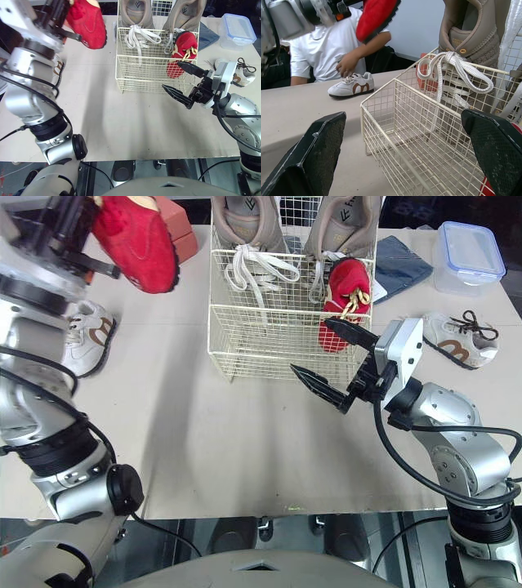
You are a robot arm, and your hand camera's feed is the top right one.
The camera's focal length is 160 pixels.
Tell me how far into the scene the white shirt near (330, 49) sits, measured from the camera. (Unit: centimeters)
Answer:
about 85.0 cm
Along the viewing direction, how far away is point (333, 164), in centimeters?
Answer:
about 7.8 cm
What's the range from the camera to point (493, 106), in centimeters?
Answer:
about 19.6 cm
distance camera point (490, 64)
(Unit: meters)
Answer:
about 0.211 m
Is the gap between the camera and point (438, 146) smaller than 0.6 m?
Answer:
yep
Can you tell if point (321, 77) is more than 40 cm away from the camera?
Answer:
yep
